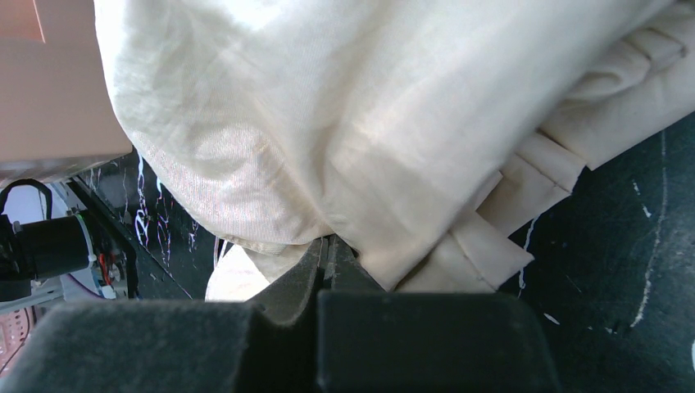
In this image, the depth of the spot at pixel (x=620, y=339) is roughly 93 mm.
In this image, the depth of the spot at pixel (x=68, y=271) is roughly 379 mm.
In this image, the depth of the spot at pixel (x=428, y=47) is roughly 87 mm.
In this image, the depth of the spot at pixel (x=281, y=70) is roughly 106 mm.
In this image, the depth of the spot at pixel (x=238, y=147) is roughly 132 mm.
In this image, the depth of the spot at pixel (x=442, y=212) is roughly 96 mm.
